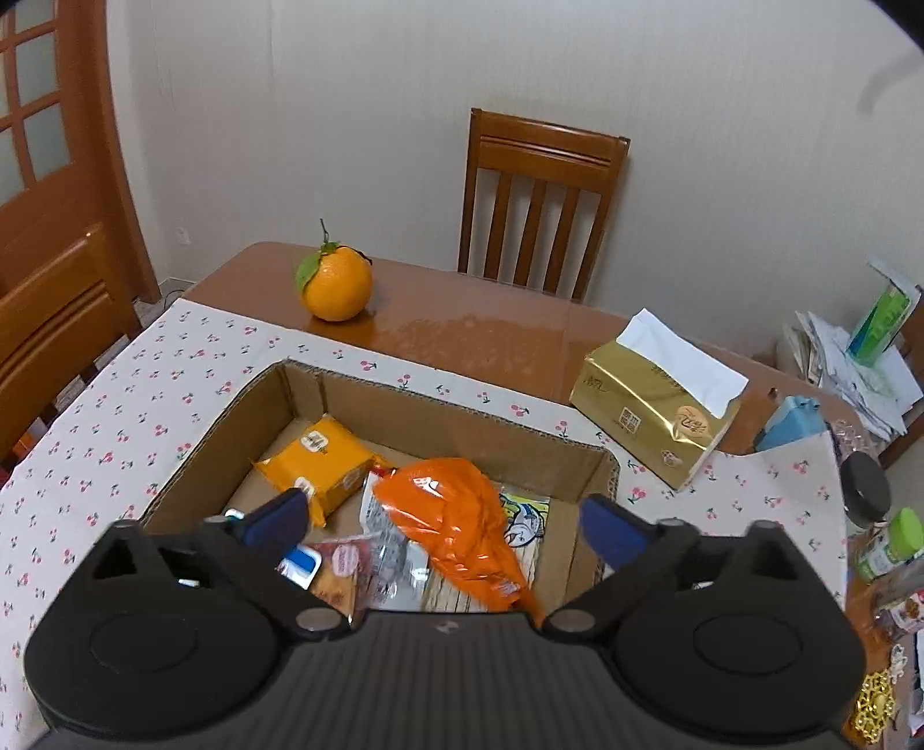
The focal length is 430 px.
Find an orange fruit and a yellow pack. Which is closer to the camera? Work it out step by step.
Orange fruit: at (335, 283), depth: about 41.0 cm
Yellow pack: at (315, 465), depth: about 27.3 cm
Compare the depths: 27.3 < 41.0
Answer: yellow pack
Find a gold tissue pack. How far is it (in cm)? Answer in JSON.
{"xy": [659, 404], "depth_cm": 31.1}
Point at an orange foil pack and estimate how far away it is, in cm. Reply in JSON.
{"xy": [457, 531], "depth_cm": 24.3}
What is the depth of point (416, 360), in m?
0.42
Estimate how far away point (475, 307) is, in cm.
48.4
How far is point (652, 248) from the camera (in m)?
1.00
